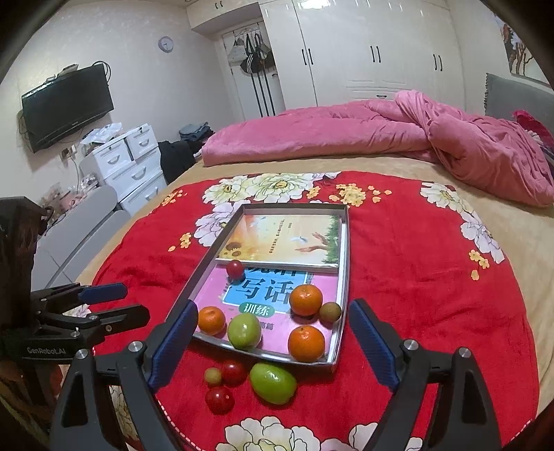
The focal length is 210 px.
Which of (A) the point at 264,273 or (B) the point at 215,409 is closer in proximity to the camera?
(B) the point at 215,409

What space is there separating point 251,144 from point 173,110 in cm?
187.2

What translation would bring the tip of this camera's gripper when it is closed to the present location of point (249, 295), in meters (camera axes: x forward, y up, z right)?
(0.174, -0.040, -0.038)

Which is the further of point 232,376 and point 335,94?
point 335,94

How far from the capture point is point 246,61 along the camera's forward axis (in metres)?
2.334

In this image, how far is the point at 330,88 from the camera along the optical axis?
6.441ft

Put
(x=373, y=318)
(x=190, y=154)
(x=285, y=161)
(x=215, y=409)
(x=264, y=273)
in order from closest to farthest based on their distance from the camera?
(x=373, y=318), (x=215, y=409), (x=264, y=273), (x=285, y=161), (x=190, y=154)

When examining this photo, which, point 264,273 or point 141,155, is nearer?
point 264,273

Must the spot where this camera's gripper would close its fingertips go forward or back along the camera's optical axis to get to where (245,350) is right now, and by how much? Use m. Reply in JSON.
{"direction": "forward", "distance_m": 0.089}

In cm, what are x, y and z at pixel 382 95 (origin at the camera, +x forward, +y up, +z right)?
(179.5, 171.1, 124.7)

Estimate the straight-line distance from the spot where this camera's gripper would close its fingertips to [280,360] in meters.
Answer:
0.105

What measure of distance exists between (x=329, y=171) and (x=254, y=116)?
3.125m

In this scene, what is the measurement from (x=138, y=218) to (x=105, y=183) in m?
0.821

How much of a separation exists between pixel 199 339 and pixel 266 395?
0.340 feet

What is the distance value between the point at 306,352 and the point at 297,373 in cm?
4.0

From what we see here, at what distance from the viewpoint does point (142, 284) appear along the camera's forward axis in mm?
372

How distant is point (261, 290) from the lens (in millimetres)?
308

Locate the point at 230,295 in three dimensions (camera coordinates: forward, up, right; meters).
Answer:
(0.310, -0.078, -0.067)

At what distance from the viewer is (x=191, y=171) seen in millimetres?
882

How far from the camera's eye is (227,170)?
0.762 m

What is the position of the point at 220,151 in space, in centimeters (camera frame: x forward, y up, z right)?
(80.7, 37.9, -22.6)

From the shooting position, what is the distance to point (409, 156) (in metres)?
0.615

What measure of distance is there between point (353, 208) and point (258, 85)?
3284mm

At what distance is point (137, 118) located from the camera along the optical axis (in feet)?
4.788

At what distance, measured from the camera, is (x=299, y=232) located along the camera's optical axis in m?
0.384

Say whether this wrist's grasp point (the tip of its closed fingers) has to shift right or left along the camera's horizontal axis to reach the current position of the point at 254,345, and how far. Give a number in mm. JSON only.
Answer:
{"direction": "left", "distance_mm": 24}

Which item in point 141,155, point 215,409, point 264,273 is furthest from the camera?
point 141,155
